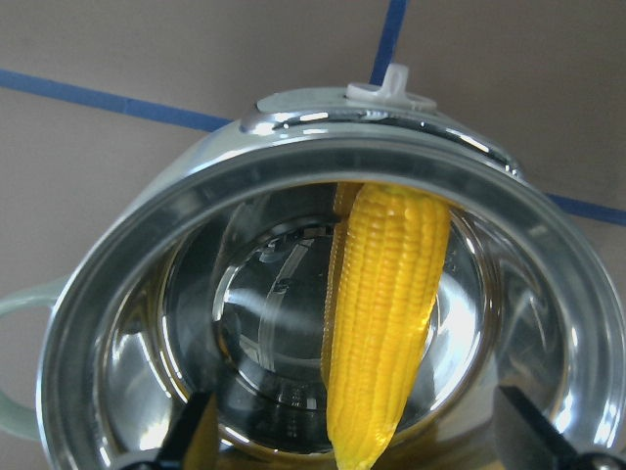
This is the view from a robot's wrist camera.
1. Next target the corn seen at (398, 225): what gripper-frame move gets the fingertips there? Roughly is fine. Write numbers in words.
right two centimetres, up six centimetres, forward four centimetres
2. Does reaching the pot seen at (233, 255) mean moving the hand left or right?
left
3. How far past the fingertips, in the pointing direction, is the pot? Roughly is fine. Write numbers in words.
nine centimetres
